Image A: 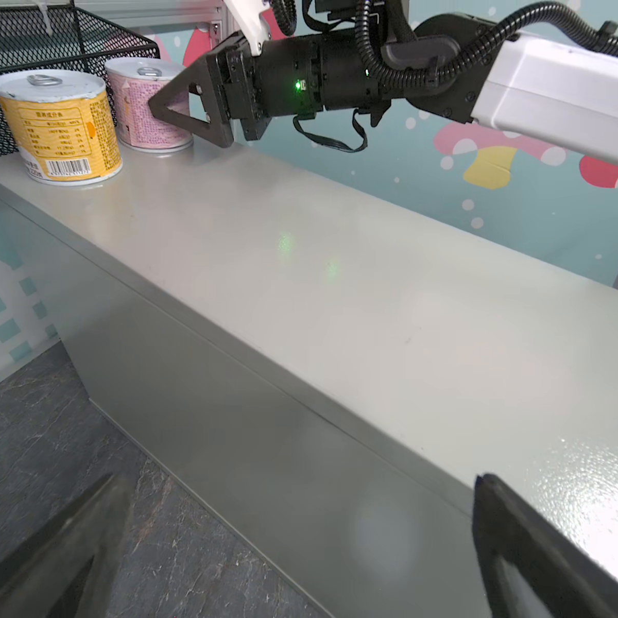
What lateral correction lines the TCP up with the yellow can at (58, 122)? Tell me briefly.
From here, 17.3 centimetres to the left.
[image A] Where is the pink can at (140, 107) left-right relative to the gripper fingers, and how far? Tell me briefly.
Probably 14.1 centimetres to the left.
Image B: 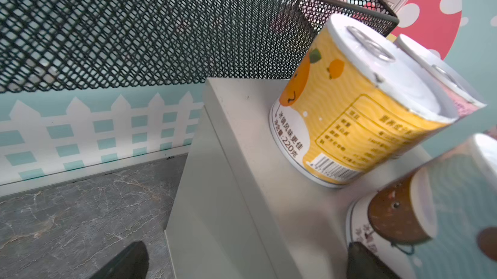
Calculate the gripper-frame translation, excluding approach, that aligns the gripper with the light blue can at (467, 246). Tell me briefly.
About 7.1 centimetres to the right and 3.1 centimetres up.
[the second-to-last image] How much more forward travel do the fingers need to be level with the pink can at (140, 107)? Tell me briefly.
Close to 29.9 centimetres.
